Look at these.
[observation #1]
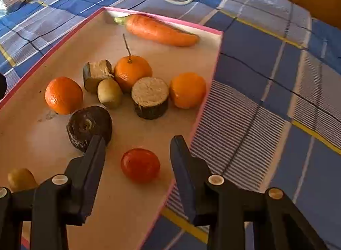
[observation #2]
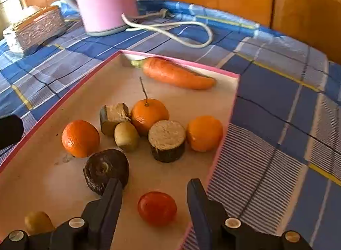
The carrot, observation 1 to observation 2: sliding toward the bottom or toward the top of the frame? Toward the bottom.
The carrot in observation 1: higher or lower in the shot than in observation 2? Higher.
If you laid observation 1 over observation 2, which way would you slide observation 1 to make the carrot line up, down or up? Down.
